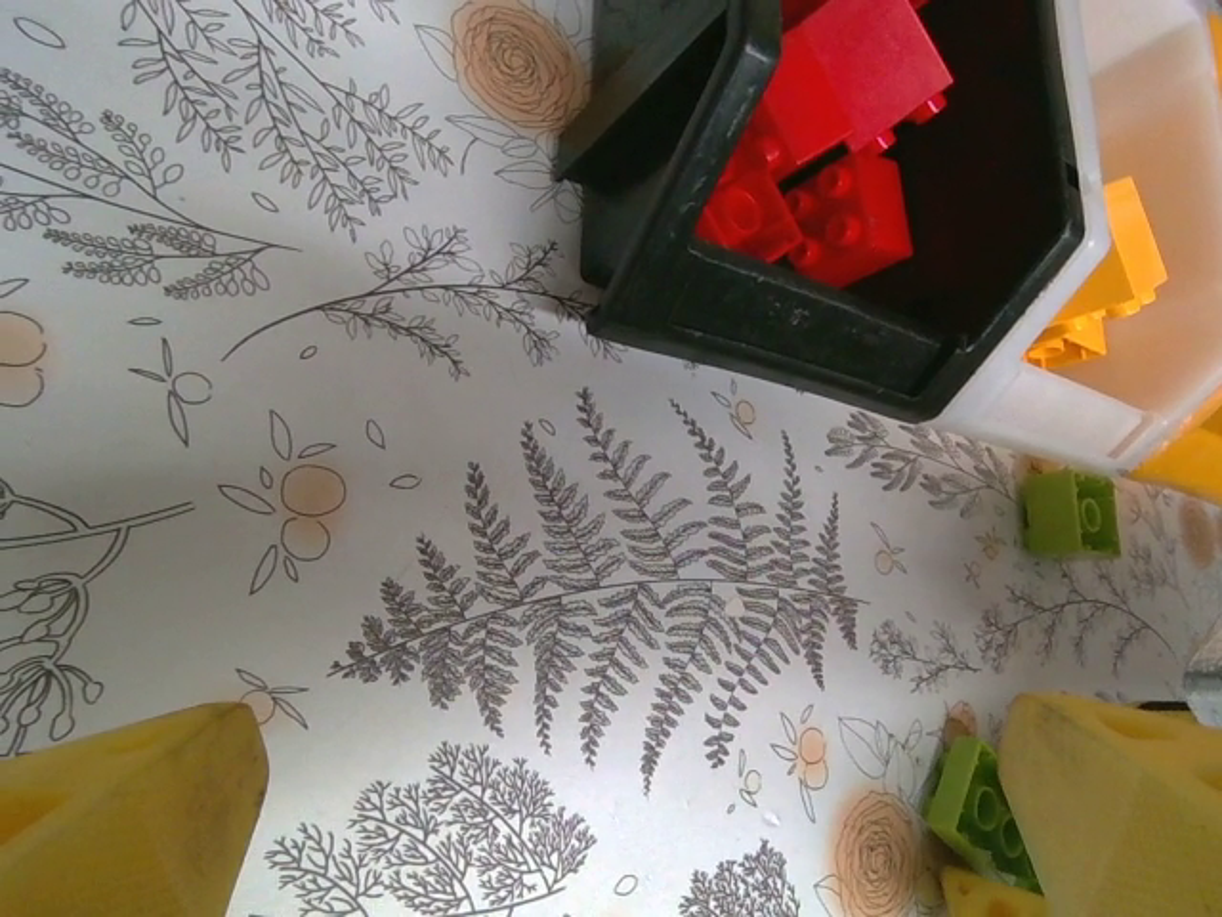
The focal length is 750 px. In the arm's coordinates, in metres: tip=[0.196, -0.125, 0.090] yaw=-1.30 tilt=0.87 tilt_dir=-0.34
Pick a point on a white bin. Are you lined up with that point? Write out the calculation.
White bin: pixel (1146, 411)
Spot straight below the gripper: (420, 693)
Gap right in the image ≈ 0.253 m
Gap up in the image ≈ 0.090 m
Image right, in the arm's axes = (cos(yaw), sin(yaw)) = (cos(-1.30), sin(-1.30)) = (0.267, -0.964)
Image up, in the arm's axes = (-sin(yaw), cos(yaw)) = (0.964, 0.267)
Move = gap right × image right + gap up × image up = 0.253 × (0.267, -0.964) + 0.090 × (0.964, 0.267) = (0.154, -0.220) m
Goal = tip + move = (0.196, -0.125) + (0.154, -0.220) = (0.350, -0.345) m
Distance to move = √(0.154² + (-0.220)²) = 0.269 m
Lined up (within 0.02 m)? 0.269 ≥ 0.02, so no
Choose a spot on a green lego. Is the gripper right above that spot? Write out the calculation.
Green lego: pixel (974, 807)
Spot straight below the gripper: (420, 693)
Gap right in the image ≈ 0.172 m
Gap up in the image ≈ -0.042 m
Image right, in the arm's axes = (cos(yaw), sin(yaw)) = (cos(-1.30), sin(-1.30)) = (0.267, -0.964)
Image up, in the arm's axes = (-sin(yaw), cos(yaw)) = (0.964, 0.267)
Move = gap right × image right + gap up × image up = 0.172 × (0.267, -0.964) + (-0.042) × (0.964, 0.267) = (0.005, -0.177) m
Goal = tip + move = (0.196, -0.125) + (0.005, -0.177) = (0.201, -0.302) m
Distance to move = √(0.005² + (-0.177)²) = 0.177 m
Lined up (within 0.02 m)? 0.177 ≥ 0.02, so no
